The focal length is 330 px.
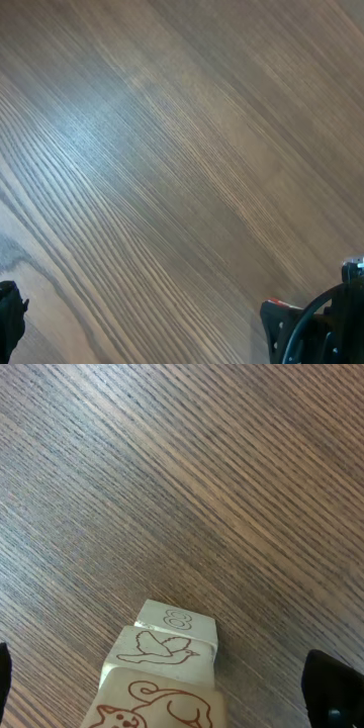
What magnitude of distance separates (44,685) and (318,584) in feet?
0.440

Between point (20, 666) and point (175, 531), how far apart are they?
0.100 meters

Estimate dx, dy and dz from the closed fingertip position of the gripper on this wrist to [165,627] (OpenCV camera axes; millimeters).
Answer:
(2, -6, 20)

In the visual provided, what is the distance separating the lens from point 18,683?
154mm

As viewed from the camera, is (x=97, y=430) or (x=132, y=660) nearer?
(x=132, y=660)

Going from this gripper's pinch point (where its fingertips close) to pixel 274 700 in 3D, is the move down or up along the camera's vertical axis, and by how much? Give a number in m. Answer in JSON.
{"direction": "down", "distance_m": 0.034}

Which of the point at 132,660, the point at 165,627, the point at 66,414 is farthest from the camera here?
the point at 66,414

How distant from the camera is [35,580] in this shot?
0.146 metres

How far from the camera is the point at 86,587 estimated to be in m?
0.145

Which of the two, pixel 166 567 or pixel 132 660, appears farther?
pixel 166 567

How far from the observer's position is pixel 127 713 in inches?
2.73

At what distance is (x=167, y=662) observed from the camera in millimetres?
92

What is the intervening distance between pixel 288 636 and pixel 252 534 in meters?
0.047

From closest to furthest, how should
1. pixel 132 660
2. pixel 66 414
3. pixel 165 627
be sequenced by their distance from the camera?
pixel 132 660 → pixel 165 627 → pixel 66 414

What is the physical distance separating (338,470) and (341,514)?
1.8 centimetres

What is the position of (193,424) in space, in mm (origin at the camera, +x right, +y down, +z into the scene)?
(4, -50, 134)

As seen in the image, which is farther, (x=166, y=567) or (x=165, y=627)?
(x=166, y=567)

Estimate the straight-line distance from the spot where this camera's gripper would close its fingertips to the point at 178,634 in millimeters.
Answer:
19

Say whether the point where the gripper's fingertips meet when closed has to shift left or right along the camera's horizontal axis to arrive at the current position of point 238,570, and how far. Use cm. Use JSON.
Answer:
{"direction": "right", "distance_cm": 3.1}

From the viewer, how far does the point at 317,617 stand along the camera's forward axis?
5.60 inches

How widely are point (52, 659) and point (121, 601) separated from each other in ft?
0.151

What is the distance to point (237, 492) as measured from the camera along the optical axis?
13.7cm

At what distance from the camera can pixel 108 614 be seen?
14.7 centimetres

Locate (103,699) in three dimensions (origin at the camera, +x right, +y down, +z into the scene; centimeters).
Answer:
(-1.7, 3.4, 7.2)

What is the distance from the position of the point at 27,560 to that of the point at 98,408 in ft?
0.245

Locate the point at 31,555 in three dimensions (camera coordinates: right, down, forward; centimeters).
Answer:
(-6.9, 0.4, 14.5)

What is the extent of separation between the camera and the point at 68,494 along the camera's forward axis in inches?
5.51
